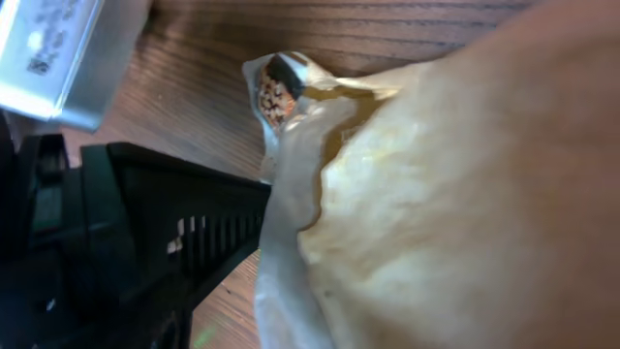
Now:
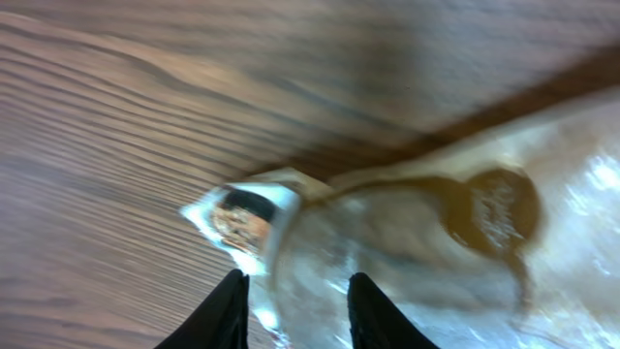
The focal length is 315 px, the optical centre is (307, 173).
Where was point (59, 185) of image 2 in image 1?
hidden
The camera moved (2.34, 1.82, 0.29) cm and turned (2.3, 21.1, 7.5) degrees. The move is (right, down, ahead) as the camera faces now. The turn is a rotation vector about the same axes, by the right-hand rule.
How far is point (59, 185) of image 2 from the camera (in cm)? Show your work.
Same point in image 1: hidden, so can't triangulate
Depth by eye ~ 17.3 cm
